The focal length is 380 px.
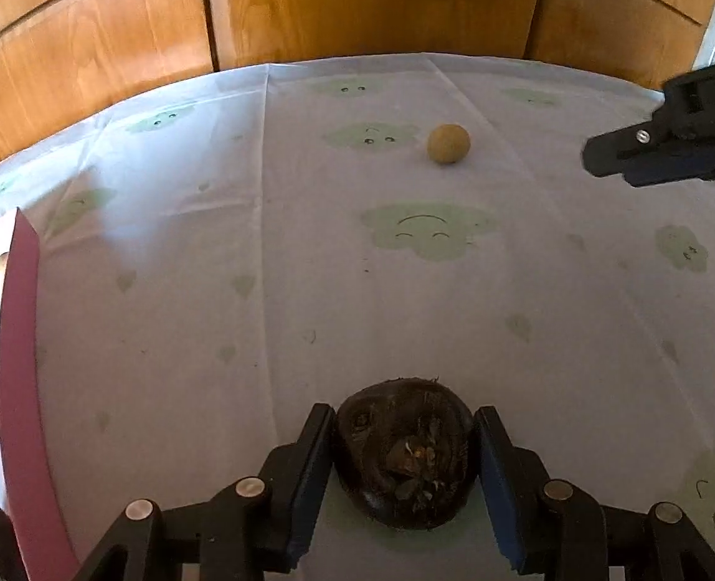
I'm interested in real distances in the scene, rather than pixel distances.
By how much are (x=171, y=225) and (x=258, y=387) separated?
0.359 feet

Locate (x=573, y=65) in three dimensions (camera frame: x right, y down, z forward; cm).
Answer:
(29.1, -32.7, 40.9)

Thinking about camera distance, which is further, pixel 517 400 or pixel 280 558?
pixel 517 400

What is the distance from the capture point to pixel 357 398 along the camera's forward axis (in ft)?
0.351

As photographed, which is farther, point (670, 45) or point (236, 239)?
point (670, 45)

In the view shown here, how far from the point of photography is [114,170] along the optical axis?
0.750 ft

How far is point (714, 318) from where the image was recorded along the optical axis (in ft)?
0.484

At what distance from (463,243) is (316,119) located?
154 millimetres

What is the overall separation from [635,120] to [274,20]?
1.346 ft

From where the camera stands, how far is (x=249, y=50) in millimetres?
348

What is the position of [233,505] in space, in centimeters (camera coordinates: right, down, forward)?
(-2.7, 4.3, 6.7)

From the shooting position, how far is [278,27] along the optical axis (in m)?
0.335

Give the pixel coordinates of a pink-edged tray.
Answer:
(23, 379)

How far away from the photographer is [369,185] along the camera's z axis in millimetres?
207

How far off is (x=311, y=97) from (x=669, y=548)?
13.12 inches

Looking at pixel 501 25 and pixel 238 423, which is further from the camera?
pixel 501 25

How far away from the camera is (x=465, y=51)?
0.390m

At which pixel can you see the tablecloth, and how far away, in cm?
(281, 286), 16.0 cm

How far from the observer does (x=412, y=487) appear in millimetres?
87
